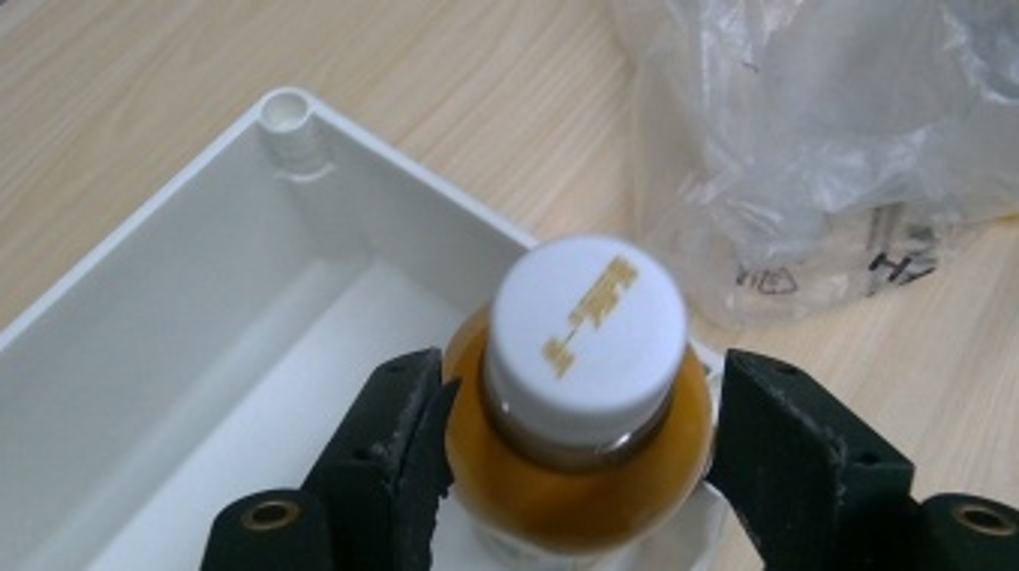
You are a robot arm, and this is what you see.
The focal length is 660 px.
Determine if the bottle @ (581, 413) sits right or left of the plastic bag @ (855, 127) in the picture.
Left
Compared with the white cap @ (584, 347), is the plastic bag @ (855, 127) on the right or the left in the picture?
Right
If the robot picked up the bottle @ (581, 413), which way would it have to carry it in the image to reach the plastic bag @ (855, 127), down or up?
Up
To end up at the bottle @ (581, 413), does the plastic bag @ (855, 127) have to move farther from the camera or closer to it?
Closer
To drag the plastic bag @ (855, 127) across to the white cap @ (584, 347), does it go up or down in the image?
Down
